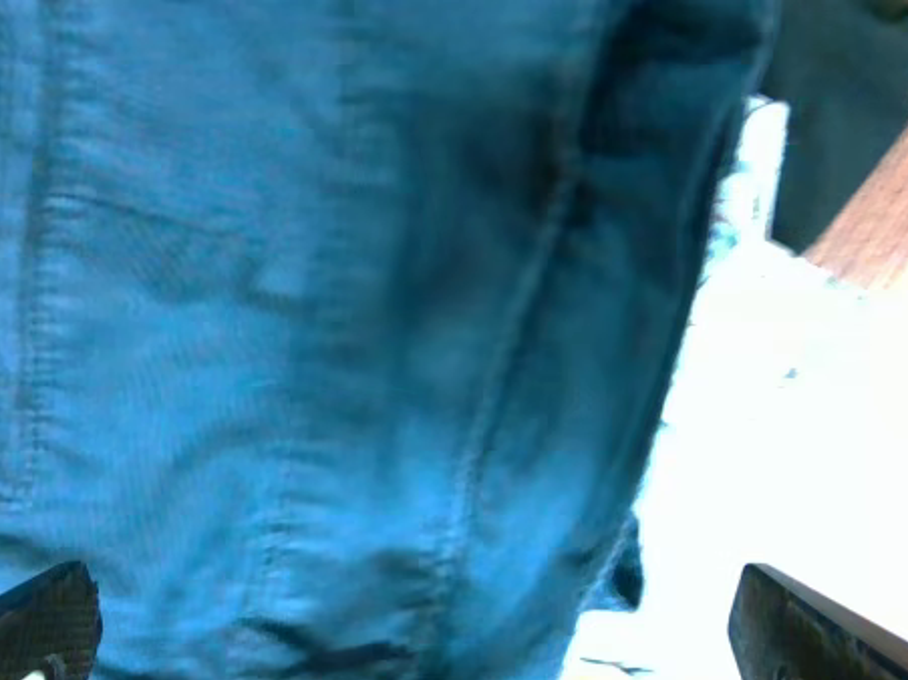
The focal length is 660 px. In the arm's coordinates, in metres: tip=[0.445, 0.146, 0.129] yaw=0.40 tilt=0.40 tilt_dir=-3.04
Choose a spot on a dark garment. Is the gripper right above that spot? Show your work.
Dark garment: pixel (238, 262)
Where the gripper would land: (575, 339)
Error right in the image ≈ -0.098 m
Error up in the image ≈ 0.025 m
Image right, in the arm's axes = (cos(yaw), sin(yaw)) = (cos(0.40), sin(0.40)) = (0.921, 0.389)
Image up, in the arm's axes = (-sin(yaw), cos(yaw)) = (-0.389, 0.921)
Move = error right · image right + error up · image up = -0.098 · (0.921, 0.389) + 0.025 · (-0.389, 0.921) = (-0.100, -0.015) m
New position = tip + move = (0.445, 0.146) + (-0.100, -0.015) = (0.345, 0.131) m
Length of the move = √((-0.100)² + (-0.015)²) = 0.101 m
Lined up (within 0.02 m)? 0.101 ≥ 0.02, so no
